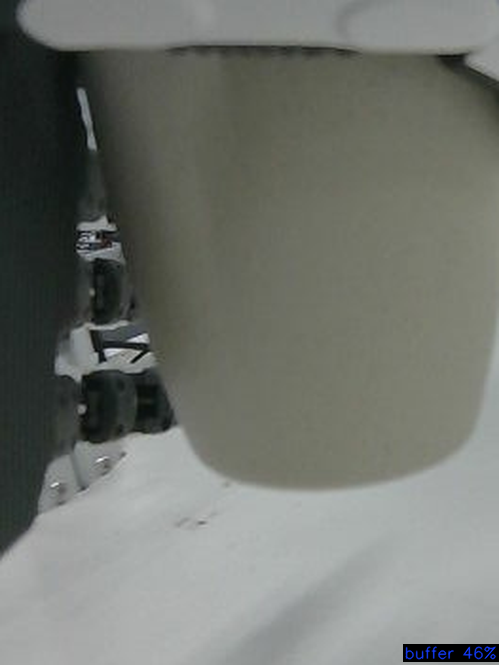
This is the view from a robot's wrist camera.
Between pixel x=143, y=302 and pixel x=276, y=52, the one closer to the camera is pixel x=276, y=52.
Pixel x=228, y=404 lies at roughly 125 mm from the camera.
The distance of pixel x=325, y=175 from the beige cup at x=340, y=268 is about 12 mm.
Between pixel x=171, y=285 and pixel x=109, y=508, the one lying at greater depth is pixel x=109, y=508.
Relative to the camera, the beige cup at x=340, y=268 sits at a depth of 112 mm.
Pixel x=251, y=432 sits 126 mm from the camera.
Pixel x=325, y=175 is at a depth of 107 mm.
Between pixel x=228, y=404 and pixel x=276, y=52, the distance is 51 mm.
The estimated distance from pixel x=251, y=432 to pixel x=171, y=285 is 24 mm.
